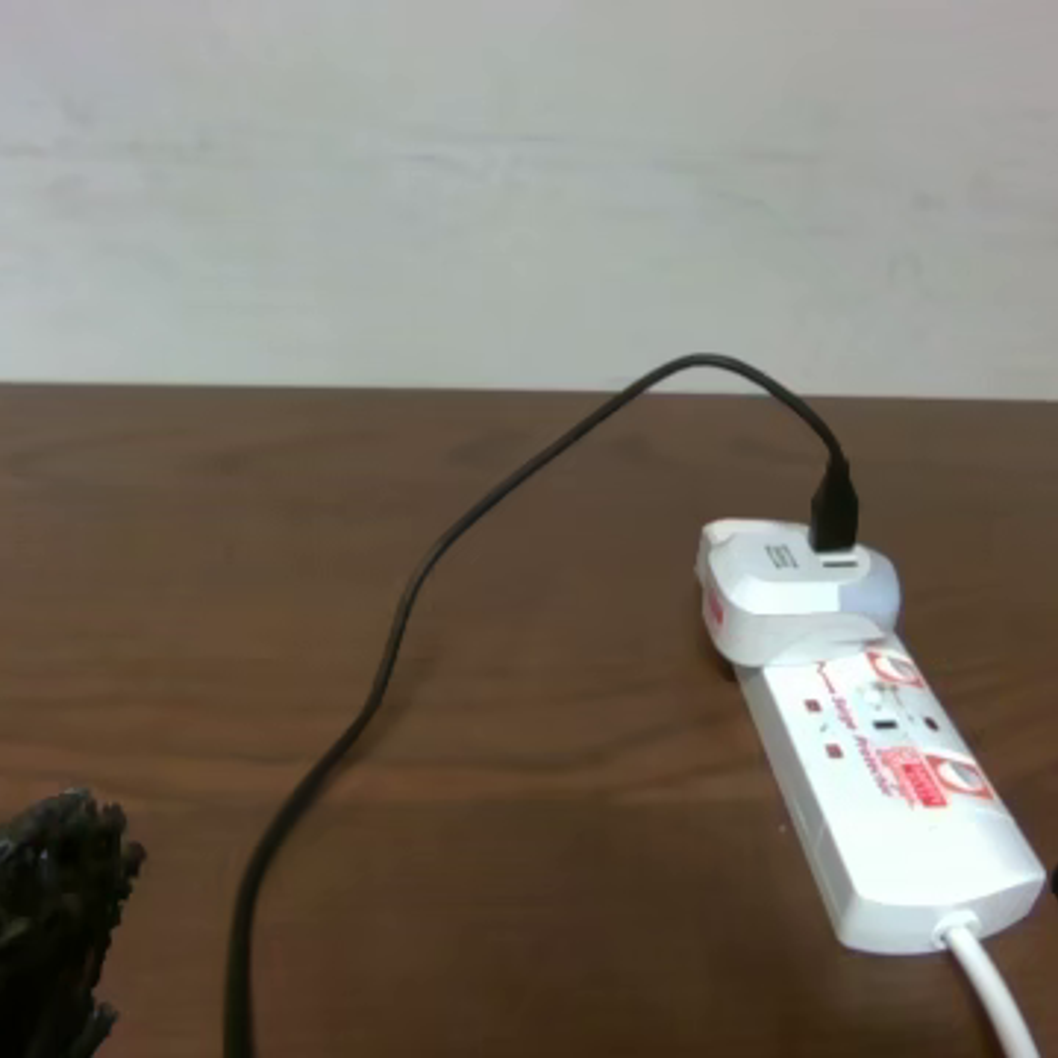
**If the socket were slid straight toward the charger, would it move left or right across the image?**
left

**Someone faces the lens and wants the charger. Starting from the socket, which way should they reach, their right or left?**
right

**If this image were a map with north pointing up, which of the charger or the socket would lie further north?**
the charger

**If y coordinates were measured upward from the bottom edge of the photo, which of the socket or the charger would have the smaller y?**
the socket

